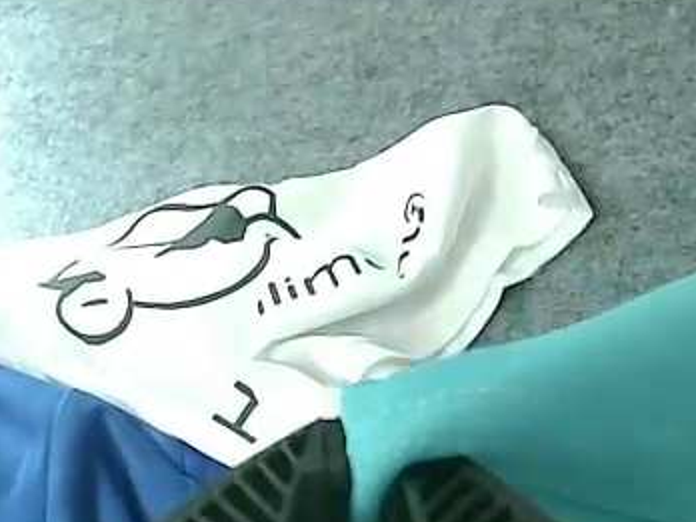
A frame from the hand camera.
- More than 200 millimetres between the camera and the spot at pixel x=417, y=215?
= Yes
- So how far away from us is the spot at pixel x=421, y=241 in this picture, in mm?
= 311
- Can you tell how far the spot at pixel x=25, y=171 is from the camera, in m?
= 0.45
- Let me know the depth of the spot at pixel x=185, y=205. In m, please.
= 0.36
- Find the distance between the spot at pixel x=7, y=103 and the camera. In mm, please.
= 481
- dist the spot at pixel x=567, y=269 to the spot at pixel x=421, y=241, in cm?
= 5
